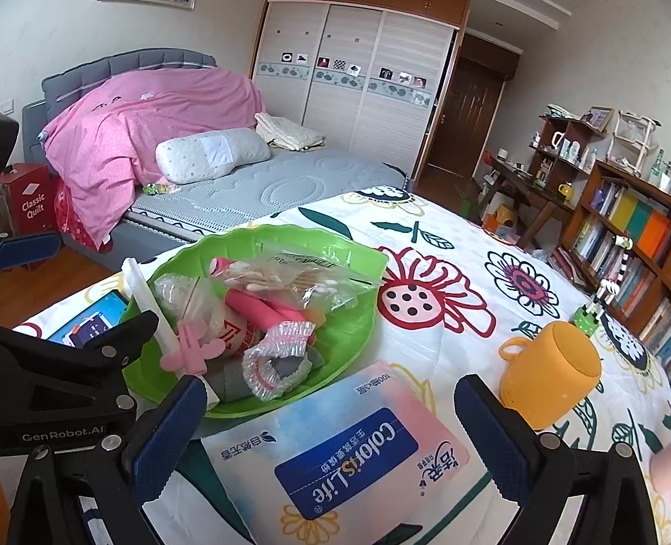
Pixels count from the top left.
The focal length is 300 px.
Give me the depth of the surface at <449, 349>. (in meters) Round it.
From the lens, the surface at <449, 349> is about 0.27 meters away.
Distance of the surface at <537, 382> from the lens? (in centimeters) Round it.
The surface at <537, 382> sits 19 centimeters from the camera.
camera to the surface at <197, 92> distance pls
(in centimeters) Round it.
The surface at <197, 92> appears at a camera distance of 151 centimeters.
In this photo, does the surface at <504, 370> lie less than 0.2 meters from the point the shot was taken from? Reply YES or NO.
NO.
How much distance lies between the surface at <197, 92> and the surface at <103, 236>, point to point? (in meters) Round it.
The surface at <103, 236> lies at a distance from the surface at <197, 92> of about 1.09 meters.
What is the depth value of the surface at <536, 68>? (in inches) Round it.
In this image, the depth of the surface at <536, 68> is roughly 101 inches.
